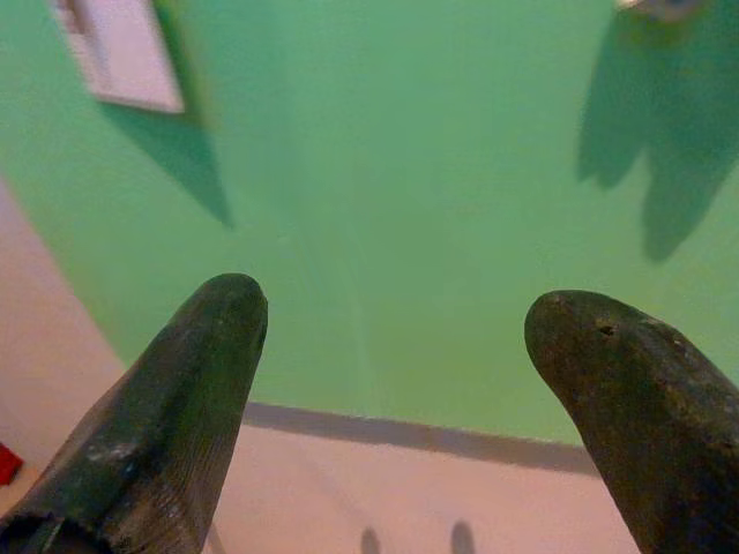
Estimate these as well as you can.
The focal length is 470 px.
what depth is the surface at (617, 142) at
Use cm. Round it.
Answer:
It's roughly 13 cm from the lens.
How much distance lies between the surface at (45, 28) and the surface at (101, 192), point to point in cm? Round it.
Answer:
Around 6 cm, point to point.
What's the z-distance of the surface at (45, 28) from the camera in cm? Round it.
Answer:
Roughly 14 cm from the viewpoint.
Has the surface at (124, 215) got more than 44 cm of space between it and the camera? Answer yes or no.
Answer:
no
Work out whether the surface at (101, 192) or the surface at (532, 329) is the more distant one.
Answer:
The more distant is the surface at (101, 192).
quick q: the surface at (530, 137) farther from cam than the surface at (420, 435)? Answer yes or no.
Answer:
no
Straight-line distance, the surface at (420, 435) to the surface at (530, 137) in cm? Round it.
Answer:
17 cm or so.
